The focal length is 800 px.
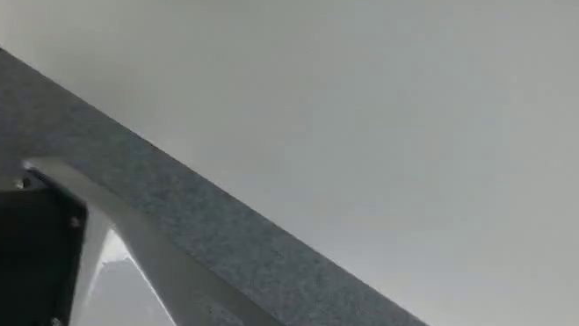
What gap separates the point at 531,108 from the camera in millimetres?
310

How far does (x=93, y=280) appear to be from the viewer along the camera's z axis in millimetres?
542

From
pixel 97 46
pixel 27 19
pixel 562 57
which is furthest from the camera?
pixel 27 19

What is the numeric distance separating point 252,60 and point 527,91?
0.18 m

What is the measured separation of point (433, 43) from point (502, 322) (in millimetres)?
124

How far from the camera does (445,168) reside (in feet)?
1.13

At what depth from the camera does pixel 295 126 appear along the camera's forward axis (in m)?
0.42

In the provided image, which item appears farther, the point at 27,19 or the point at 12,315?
the point at 27,19

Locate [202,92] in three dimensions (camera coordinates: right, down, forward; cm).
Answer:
(-5.2, -4.2, 48.6)

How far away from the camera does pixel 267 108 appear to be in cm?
43.8

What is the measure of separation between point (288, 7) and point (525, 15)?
0.487 ft

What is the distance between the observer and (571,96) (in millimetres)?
297

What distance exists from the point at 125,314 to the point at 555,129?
31.2 centimetres

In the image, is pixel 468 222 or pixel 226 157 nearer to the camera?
pixel 468 222

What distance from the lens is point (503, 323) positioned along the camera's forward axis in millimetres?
321

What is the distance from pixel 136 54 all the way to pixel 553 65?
0.32 m

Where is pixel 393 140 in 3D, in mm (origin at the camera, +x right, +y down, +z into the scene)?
(48, -11, 367)

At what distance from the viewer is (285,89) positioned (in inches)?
16.81

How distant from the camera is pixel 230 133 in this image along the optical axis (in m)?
0.46

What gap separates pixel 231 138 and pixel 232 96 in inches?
0.96

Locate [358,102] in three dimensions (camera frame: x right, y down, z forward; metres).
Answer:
(0.033, -0.029, 0.384)

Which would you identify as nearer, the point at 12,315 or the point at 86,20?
the point at 12,315

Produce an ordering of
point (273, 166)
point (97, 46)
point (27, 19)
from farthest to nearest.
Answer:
point (27, 19), point (97, 46), point (273, 166)
